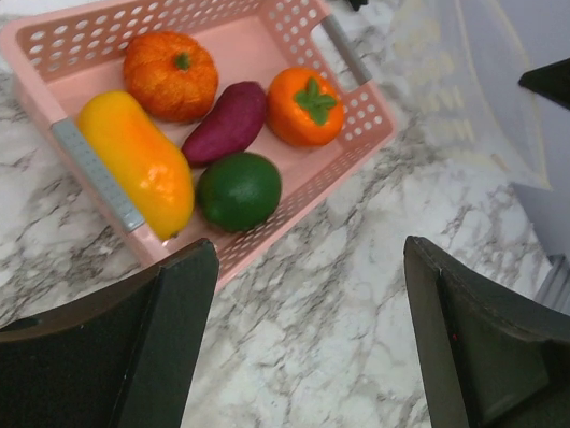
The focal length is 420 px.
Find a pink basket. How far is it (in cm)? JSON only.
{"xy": [255, 16], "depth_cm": 48.0}
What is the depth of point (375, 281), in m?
0.496
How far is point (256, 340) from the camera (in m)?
0.384
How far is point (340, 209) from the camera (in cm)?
49.1
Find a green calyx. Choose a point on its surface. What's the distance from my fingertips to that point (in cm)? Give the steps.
Where the fingertips would meet: at (309, 246), depth ~ 14.9 cm
Green calyx: at (317, 104), depth ~ 42.6 cm
Ahead = object depth - fingertip depth = 42.6 - 14.9 = 27.7 cm
Right of the fingertips ~ -0.5 cm
Down from the fingertips ~ -10.8 cm
Distance = sqrt(ahead**2 + right**2 + down**2) = sqrt(27.7**2 + (-0.5)**2 + (-10.8)**2) = 29.7 cm
